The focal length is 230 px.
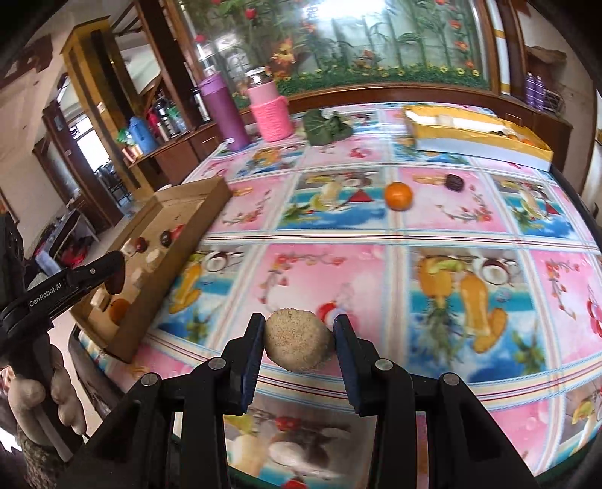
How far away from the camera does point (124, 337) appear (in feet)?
0.602

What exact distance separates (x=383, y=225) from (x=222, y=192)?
24.3 centimetres

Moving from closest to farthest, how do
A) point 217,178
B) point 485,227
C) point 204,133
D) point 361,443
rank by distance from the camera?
point 361,443 < point 485,227 < point 217,178 < point 204,133

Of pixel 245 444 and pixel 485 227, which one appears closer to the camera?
pixel 245 444

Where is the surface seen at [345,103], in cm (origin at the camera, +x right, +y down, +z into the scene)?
(26.6, -87.5, 106.0)

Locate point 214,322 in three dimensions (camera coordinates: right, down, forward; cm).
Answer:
(-7.8, 5.9, 20.1)

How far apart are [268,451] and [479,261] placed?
0.753ft

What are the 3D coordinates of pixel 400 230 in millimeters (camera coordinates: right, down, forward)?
(103, -29, 214)

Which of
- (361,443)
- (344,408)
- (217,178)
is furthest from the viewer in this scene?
(217,178)

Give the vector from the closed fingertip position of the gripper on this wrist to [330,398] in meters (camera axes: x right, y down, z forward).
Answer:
(0.021, 0.055, 0.002)

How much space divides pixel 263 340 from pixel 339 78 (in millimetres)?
1431

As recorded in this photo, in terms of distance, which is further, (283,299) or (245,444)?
(283,299)

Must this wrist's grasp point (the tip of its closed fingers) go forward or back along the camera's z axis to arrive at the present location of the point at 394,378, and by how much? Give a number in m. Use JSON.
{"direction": "back", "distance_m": 0.062}

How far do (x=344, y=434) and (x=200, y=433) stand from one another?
0.350 ft

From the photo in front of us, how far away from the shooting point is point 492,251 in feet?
0.539

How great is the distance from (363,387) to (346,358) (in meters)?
0.020

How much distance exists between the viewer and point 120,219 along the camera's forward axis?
289.7 centimetres

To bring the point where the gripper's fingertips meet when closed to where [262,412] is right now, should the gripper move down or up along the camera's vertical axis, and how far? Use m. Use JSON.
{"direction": "down", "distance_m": 0.070}

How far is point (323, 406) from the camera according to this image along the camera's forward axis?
0.423 feet

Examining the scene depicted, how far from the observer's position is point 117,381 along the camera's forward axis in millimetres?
174

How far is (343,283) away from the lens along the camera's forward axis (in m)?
0.193

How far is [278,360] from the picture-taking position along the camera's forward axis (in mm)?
104

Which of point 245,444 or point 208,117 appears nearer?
point 245,444

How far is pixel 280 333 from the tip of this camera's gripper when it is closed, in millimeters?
24

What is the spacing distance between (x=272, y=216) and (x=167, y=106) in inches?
72.84

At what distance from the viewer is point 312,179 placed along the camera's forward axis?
0.320m

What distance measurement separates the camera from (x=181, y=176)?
1555mm
